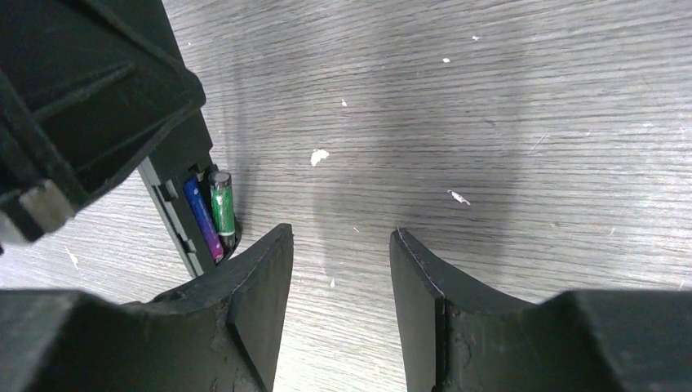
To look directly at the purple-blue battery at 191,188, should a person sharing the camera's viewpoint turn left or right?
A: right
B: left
B

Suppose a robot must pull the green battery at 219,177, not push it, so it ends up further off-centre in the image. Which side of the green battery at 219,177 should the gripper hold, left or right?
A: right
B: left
B

